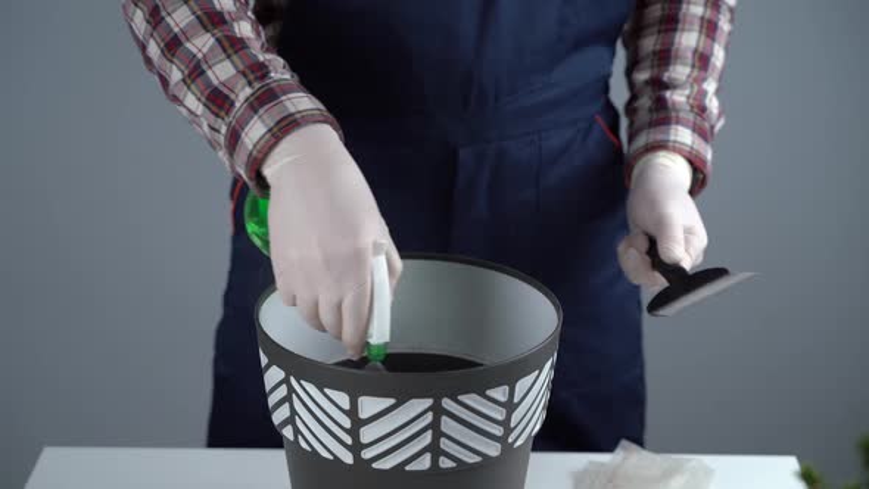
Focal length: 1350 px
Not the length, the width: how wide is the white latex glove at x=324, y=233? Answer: 3.6 in
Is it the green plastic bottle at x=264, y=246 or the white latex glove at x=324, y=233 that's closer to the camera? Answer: the white latex glove
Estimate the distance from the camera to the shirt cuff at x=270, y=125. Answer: 43.4 in
